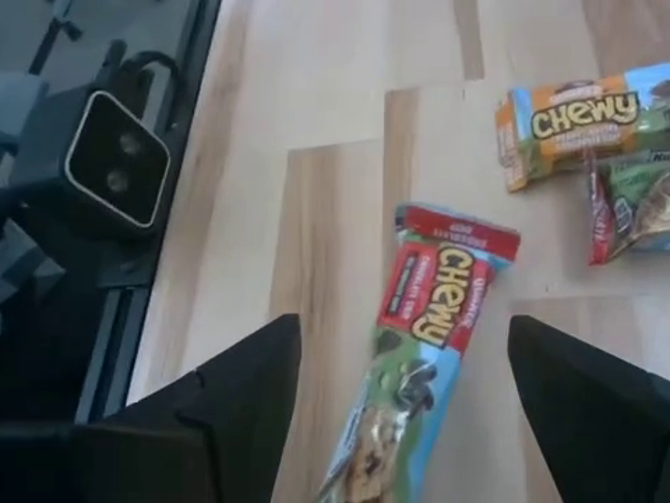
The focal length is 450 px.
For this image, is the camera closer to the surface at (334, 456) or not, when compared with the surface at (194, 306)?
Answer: Yes
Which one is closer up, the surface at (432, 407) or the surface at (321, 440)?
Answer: surface at (432, 407)
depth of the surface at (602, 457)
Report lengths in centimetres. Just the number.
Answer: 6.8
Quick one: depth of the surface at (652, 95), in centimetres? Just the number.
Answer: 14.4
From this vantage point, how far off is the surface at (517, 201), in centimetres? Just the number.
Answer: 16.3
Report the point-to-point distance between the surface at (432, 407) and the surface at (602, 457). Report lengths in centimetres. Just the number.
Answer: 6.0
